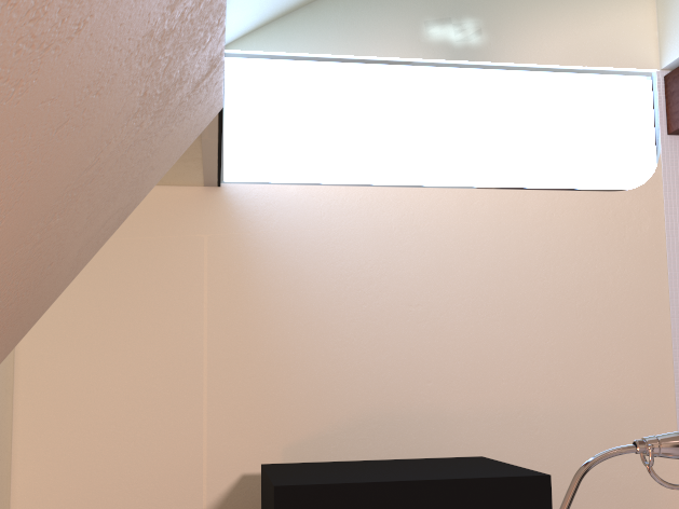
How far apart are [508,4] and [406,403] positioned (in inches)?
75.3

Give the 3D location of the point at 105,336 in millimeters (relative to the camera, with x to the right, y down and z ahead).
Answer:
(-950, 338, 3956)

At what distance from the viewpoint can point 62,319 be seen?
3.94 metres

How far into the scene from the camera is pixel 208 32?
1.25m

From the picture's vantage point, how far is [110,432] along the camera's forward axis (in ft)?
12.8

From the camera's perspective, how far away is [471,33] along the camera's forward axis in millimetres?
4399

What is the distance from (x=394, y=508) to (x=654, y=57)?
2.69m

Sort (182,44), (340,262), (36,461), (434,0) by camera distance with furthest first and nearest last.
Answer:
1. (434,0)
2. (340,262)
3. (36,461)
4. (182,44)

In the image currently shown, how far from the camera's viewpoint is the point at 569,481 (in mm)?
4117

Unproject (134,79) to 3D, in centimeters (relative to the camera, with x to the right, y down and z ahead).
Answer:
(-23, -20, 111)

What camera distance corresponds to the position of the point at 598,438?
4.16 m

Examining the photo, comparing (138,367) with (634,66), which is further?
(634,66)

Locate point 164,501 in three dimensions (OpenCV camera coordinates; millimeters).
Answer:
(-706, 1004, 3901)

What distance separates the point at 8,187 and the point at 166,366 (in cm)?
305

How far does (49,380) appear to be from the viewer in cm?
390

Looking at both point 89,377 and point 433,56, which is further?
point 433,56

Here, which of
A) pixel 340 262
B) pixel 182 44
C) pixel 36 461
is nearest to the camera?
pixel 182 44

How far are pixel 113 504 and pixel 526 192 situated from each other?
221 cm

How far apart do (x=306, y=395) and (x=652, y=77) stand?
2226 millimetres

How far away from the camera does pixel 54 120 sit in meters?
0.97

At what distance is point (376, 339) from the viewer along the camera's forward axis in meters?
4.09

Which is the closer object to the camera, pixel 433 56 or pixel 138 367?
pixel 138 367

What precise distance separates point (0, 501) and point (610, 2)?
345cm
